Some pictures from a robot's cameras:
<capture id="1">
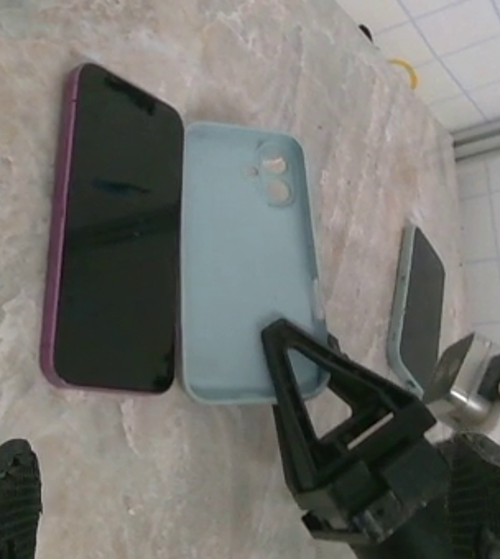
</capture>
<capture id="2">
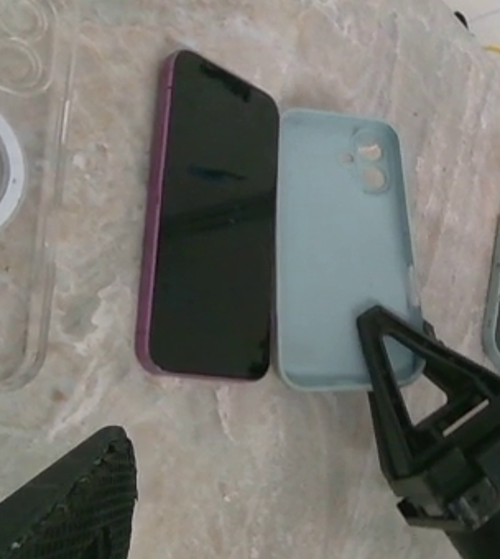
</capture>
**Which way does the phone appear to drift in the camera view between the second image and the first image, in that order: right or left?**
Left.

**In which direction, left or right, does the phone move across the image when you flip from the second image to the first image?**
Left.

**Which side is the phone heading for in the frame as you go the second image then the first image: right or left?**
Left.

